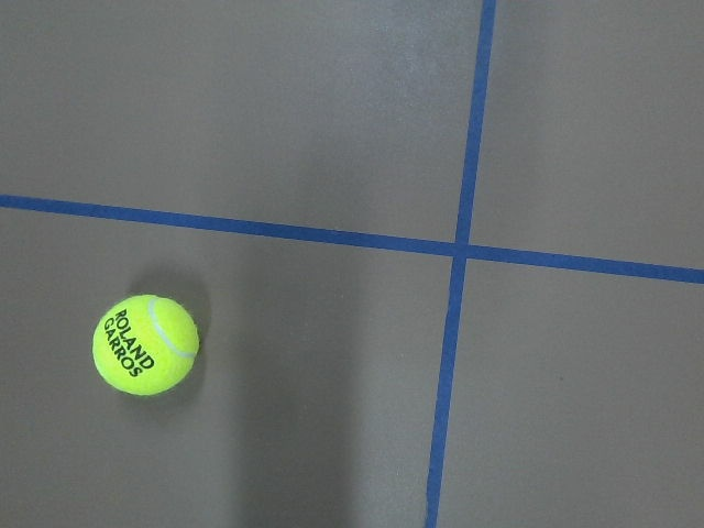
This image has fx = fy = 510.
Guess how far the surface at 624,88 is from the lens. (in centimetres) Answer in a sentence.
That's 37.2 cm.
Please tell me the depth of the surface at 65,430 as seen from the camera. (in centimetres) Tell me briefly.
About 39.6 cm.
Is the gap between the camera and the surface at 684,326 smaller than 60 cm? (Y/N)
Y
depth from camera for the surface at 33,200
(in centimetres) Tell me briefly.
Depth: 40.4 cm.
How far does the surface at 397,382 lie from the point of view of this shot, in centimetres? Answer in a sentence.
It's 37.7 cm away.
